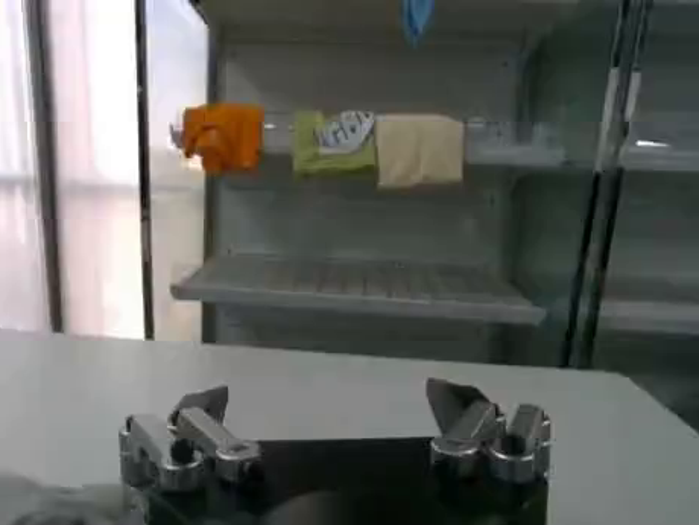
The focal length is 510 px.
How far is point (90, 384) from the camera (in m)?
0.560
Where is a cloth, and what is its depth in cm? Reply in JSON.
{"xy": [420, 139], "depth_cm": 112.2}
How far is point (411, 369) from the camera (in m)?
0.648
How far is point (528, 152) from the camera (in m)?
1.130
